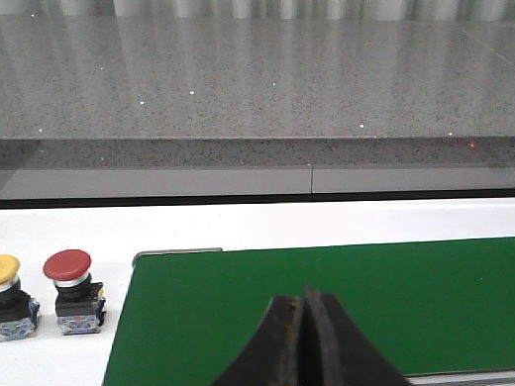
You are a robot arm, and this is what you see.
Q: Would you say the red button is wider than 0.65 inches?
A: yes
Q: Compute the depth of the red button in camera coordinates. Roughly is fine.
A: ~17 inches
